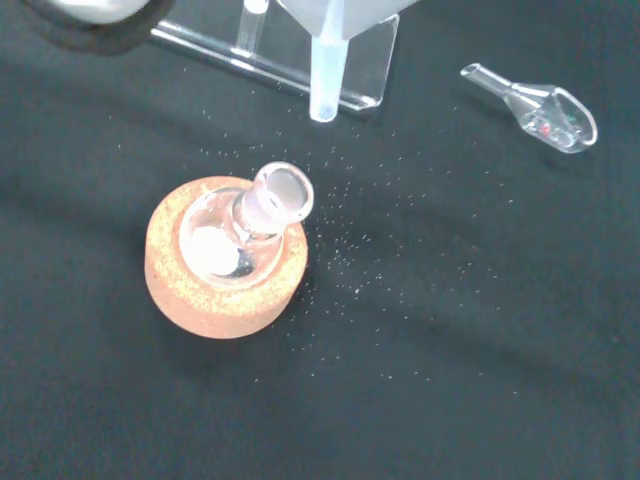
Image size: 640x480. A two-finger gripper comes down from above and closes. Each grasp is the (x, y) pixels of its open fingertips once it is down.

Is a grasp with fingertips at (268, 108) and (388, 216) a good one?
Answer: No

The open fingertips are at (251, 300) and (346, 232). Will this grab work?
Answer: No

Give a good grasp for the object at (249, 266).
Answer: [[206, 151], [336, 266]]

